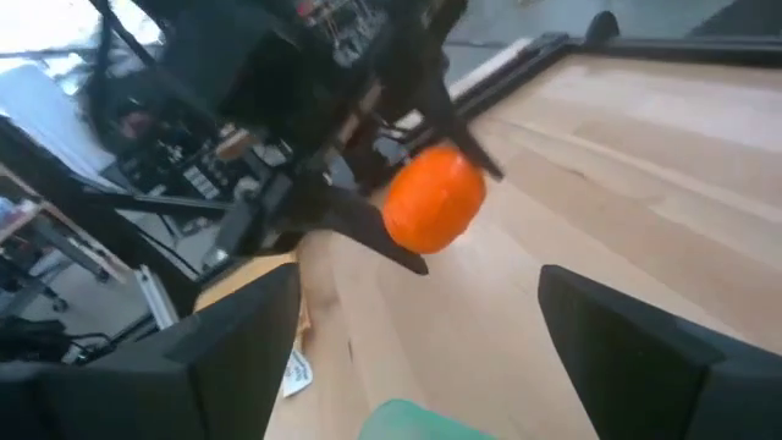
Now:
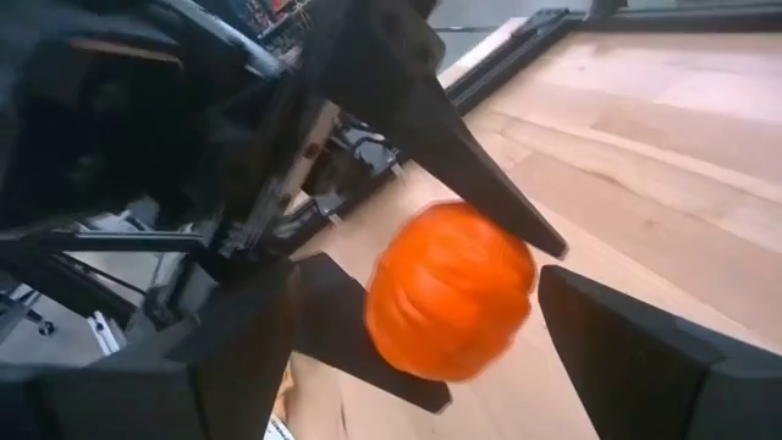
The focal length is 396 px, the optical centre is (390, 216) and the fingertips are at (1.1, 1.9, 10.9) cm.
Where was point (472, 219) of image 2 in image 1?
[454, 155]
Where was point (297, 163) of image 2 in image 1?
[351, 118]
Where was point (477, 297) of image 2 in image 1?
[451, 199]
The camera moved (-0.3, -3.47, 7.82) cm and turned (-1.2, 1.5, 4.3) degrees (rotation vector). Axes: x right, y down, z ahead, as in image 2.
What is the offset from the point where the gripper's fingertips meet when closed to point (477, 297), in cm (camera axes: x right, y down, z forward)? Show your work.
Match in image 1: (451, 199)
Lens distortion: small
With the camera's turn undone = (451, 199) rotated by (1.2, -1.5, -4.3) degrees = (439, 187)
Shift in y = 187 - 297 = -110 px
Pixels from centre = 187 - 216 = -29 px
Depth = (focal length * move down - pixels from centre * move ahead) / shift = (396 * (-3.47) - (-29) * 7.82) / (-110) = (-1374.12 - (-226.78)) / (-110) = -1147.34 / (-110) = 10.4 cm
Right of the camera = (x - centre x) * depth / focal length = (477 - 390) * 10.4 / 396 = 2.3 cm
Down from the camera = (y - centre y) * depth / focal length = (297 - 216) * 10.4 / 396 = 2.1 cm
Offset = (right, down, depth) - fingertips = (2.3, 2.1, 10.4) - (1.1, 1.9, 10.9) = (1.2, 0.2, -0.5) cm
If I closed now, would that point be between the fingertips? yes
